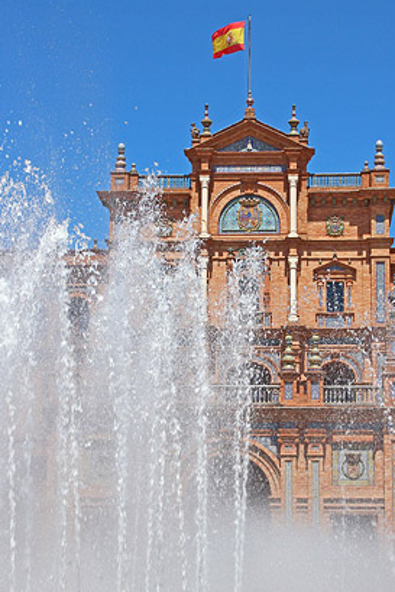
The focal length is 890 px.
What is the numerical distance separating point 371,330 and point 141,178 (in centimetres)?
1155

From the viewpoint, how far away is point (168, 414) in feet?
77.7

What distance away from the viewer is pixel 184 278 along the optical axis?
118 feet

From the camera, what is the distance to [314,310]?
114 feet

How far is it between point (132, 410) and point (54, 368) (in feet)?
11.1

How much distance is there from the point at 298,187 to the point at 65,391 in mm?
19066

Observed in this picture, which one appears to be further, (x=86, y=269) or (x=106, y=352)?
(x=86, y=269)

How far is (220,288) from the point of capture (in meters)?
35.2

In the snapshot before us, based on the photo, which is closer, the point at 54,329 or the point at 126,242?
the point at 54,329

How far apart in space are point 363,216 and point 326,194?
1.78 meters

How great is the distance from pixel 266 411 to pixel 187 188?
14.7m

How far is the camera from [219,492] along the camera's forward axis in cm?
2438

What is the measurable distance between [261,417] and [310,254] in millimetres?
12575

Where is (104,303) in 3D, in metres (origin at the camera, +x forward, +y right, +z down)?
(33.85, -3.51, 0.28)

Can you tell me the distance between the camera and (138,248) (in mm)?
36694

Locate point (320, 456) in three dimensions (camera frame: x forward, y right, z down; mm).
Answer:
(24558, 3422, 4471)

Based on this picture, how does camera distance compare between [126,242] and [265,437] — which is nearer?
[265,437]

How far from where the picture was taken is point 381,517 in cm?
2452

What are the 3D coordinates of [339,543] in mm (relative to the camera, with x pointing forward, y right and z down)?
(23858, 3843, 6709)

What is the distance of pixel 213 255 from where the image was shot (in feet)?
117

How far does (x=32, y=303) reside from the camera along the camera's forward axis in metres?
17.2
